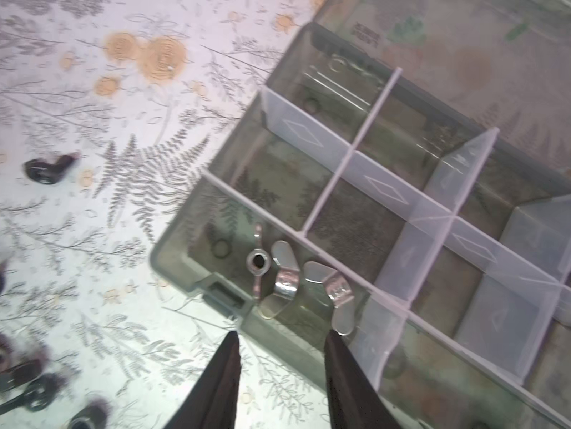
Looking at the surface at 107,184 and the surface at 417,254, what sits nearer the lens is the surface at 417,254.
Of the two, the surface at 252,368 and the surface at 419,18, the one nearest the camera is the surface at 252,368.
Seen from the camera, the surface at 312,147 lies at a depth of 188 mm.
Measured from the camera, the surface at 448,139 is 190 mm away.
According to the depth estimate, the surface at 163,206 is 205 mm from the camera.
